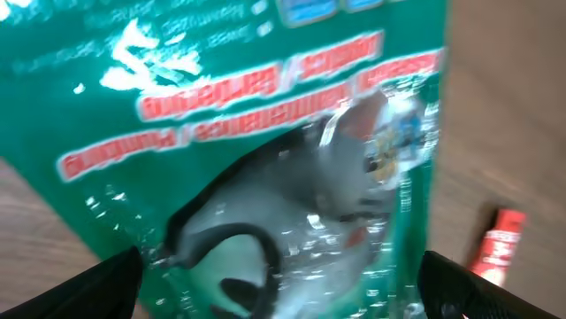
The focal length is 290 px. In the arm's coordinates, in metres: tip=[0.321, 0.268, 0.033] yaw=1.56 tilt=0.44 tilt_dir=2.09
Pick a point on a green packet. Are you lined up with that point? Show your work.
Green packet: pixel (218, 124)
Spot straight below the gripper: (248, 218)
Error right in the picture ≈ -0.010 m
Error up in the picture ≈ 0.043 m
Picture right, in the arm's axes = (cos(yaw), sin(yaw)) = (cos(1.56), sin(1.56)) = (0.011, 1.000)
Picture up, in the arm's axes = (-sin(yaw), cos(yaw)) = (-1.000, 0.011)
Move = error right × picture right + error up × picture up = -0.010 × (0.011, 1.000) + 0.043 × (-1.000, 0.011) = (-0.043, -0.010) m
Target = tip + move = (0.321, 0.268) + (-0.043, -0.010) = (0.278, 0.258) m
Length of the move = √((-0.043)² + (-0.010)²) = 0.044 m
Lined up (within 0.02 m)? 0.044 ≥ 0.02, so no
